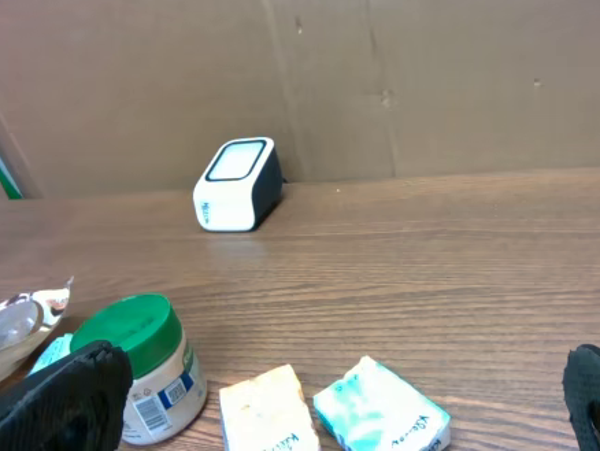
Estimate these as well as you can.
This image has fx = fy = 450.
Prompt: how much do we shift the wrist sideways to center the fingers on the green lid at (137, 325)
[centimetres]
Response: Left by 14.6 centimetres.

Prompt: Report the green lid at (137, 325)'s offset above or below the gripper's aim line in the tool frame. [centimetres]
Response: Down by 12.6 centimetres.

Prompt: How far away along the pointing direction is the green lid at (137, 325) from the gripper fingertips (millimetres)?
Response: Approximately 162 millimetres.

